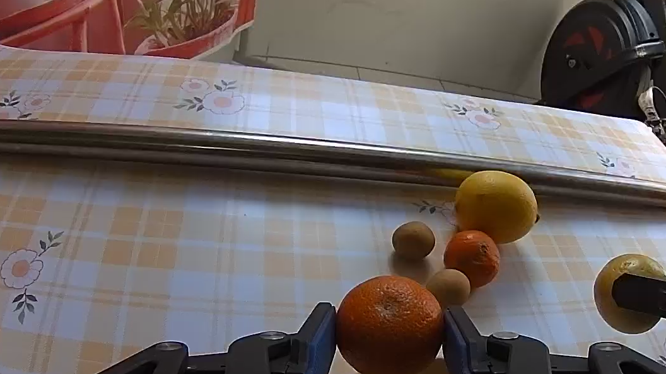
> Pulled directly away from the camera, would the orange @ 390,324 lead the way ahead of the small tan round fruit @ 414,242?
No
> Is it false that the orange @ 390,324 is closer to the camera than the small tan round fruit @ 414,242?
No
